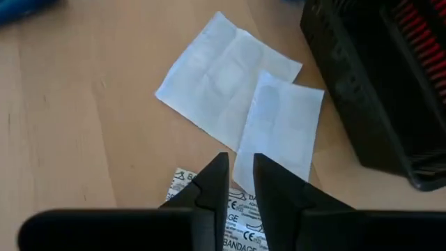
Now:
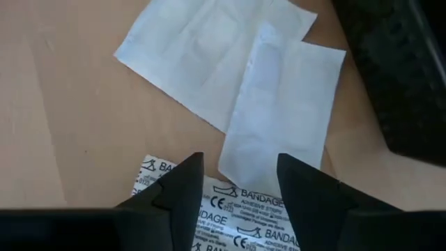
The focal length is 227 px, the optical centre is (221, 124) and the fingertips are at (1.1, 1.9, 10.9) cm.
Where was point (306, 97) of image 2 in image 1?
[295, 124]
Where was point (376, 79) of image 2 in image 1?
[346, 111]
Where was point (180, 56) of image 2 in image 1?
[202, 94]
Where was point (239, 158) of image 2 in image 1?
[247, 170]
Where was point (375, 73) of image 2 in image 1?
[345, 107]
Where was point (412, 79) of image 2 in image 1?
[366, 111]
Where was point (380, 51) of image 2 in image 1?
[346, 92]
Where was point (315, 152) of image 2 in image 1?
[304, 166]
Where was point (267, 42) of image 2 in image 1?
[267, 85]
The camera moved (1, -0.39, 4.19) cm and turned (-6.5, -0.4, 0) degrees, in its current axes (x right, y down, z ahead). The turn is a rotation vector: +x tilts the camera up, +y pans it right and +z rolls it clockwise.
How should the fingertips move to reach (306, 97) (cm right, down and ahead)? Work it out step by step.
Match in image 1: (295, 124)
Lens distortion: small
With the camera's turn undone = (295, 124) rotated by (6.5, 0.4, 0) degrees = (297, 98)
Parallax in x = 297 - 306 = -9 px, too small to triangulate
Depth ≈ 13.0 cm
Right of the camera = (x - centre x) · depth / focal length = (306 - 221) · 13.0 / 227 = 4.9 cm
Down from the camera = (y - centre y) · depth / focal length = (97 - 124) · 13.0 / 227 = -1.5 cm
From the fingertips = (right, down, depth) - fingertips = (4.9, -1.5, 13.0) - (1.1, 1.9, 10.9) = (3.8, -3.4, 2.1) cm
Would the fingertips close on that exact spot? no
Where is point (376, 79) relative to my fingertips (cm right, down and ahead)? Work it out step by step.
Match in image 1: (346, 111)
Lens distortion: small
With the camera's turn undone = (346, 111) rotated by (6.5, 0.4, 0) degrees = (350, 85)
Parallax in x = 350 - 376 = -26 px
Pixels from centre = 350 - 221 = 129 px
Depth = (focal length · move right - pixels from centre · move ahead) / parallax = (227 · 1 - 129 · 4.19) / (-26) = (227 - 540.51) / (-26) = -313.51 / (-26) = 12.1 cm
Right of the camera = (x - centre x) · depth / focal length = (376 - 221) · 12.1 / 227 = 8.3 cm
Down from the camera = (y - centre y) · depth / focal length = (79 - 124) · 12.1 / 227 = -2.4 cm
From the fingertips = (right, down, depth) - fingertips = (8.3, -2.4, 12.1) - (1.1, 1.9, 10.9) = (7.2, -4.3, 1.2) cm
Would the fingertips close on that exact spot? no
